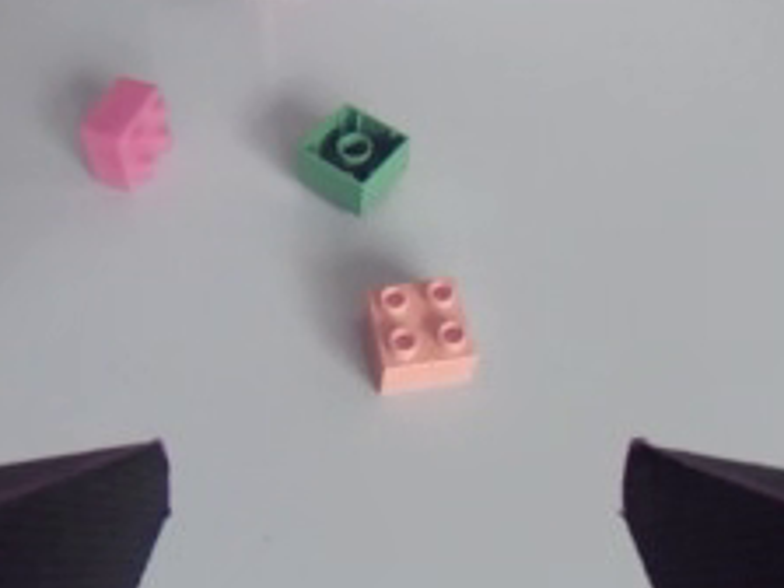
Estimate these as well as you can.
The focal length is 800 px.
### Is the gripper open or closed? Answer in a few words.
It is open.

### is the green brick near (x=351, y=155) thinner than 7 centimetres across
True or false?
True

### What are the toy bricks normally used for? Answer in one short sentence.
They are snapped together to build things in play.

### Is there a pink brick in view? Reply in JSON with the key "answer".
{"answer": "yes"}

### whats closer to the camera the orange brick near (x=425, y=334) or the green brick near (x=351, y=155)
The orange brick

